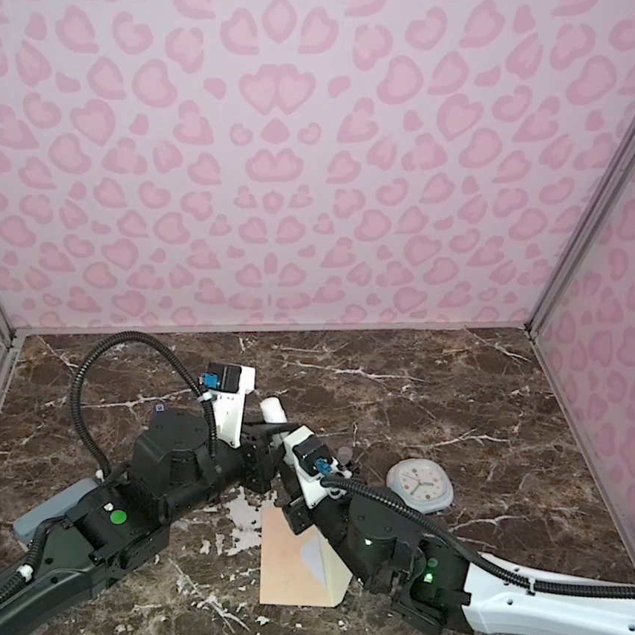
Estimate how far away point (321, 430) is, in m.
1.064
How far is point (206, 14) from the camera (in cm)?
81.1
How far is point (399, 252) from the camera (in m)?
1.128
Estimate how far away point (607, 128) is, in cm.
92.7
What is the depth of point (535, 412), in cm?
108.7
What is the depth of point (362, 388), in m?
1.129
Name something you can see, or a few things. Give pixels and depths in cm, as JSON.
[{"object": "small white alarm clock", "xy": [424, 486], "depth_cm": 95.2}]
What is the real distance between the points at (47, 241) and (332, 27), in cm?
63.5
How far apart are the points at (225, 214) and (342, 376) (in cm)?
40.4
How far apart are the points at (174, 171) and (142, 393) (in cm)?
43.1
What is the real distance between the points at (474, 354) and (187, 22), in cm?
83.0
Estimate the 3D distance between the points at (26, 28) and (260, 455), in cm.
71.8
